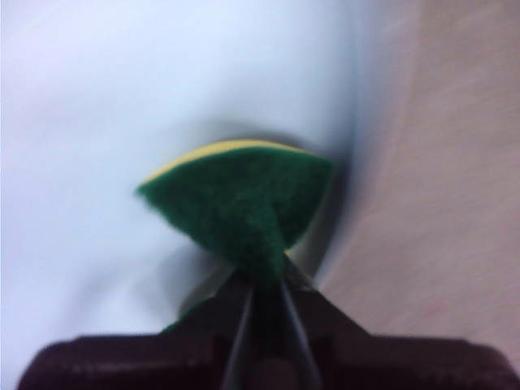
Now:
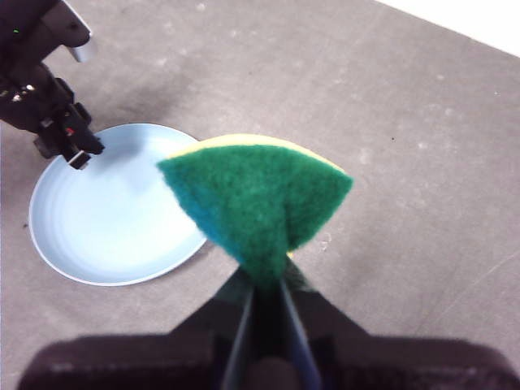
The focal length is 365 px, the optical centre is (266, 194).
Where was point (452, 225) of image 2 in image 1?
[472, 141]
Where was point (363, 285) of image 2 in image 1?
[361, 219]
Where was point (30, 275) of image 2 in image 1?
out of view
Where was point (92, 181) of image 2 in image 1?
out of view
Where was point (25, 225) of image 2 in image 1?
out of view
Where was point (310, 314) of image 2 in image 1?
on the gripper
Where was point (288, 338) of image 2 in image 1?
on the gripper
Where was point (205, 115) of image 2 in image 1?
out of view
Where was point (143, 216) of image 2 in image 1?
[25, 100]
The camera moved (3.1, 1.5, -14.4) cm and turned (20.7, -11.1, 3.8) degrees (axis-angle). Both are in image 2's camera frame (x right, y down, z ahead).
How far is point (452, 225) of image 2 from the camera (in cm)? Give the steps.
Match in image 1: (472, 141)
Lens distortion: small
With the camera's turn undone = (472, 141) rotated by (-20.7, 11.1, -3.8) degrees = (580, 258)
Parallax in x = 580 - 452 = 128 px
Pixels from centre = 580 - 266 = 314 px
Depth = (focal length * move right - pixels from centre * move ahead) / parallax = (365 * 3.1 - 314 * (-14.4)) / 128 = (1131.5 - (-4521.6)) / 128 = 5653.1 / 128 = 44.2 cm
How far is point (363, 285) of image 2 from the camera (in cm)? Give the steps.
Match in image 1: (361, 219)
Lens distortion: small
With the camera's turn undone = (361, 219) rotated by (-20.7, 11.1, -3.8) degrees = (463, 359)
Parallax in x = 463 - 363 = 100 px
Pixels from centre = 463 - 266 = 197 px
Depth = (focal length * move right - pixels from centre * move ahead) / parallax = (365 * 3.1 - 197 * (-14.4)) / 100 = (1131.5 - (-2836.8)) / 100 = 3968.3 / 100 = 39.7 cm
